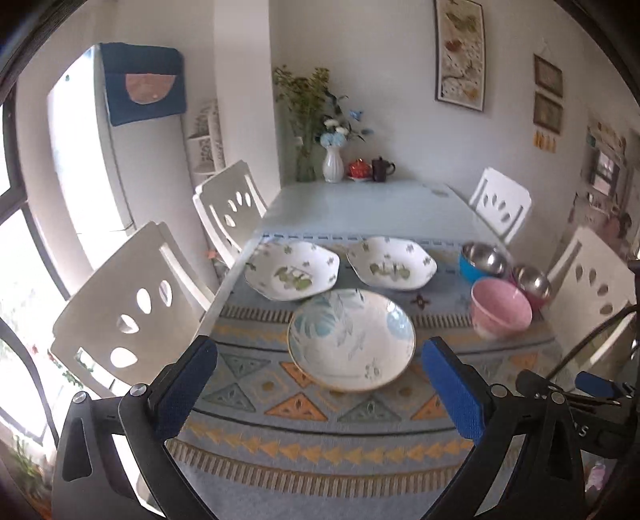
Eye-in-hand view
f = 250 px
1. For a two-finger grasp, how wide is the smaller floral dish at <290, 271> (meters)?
0.188 meters.
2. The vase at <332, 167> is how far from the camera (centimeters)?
98.5 centimeters.
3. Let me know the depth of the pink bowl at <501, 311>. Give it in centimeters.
38.5 centimeters.
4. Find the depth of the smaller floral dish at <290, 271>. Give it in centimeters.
52.2 centimeters.
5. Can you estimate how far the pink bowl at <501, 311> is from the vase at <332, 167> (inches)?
33.3 inches.
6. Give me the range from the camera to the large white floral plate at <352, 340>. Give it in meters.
0.376 meters.
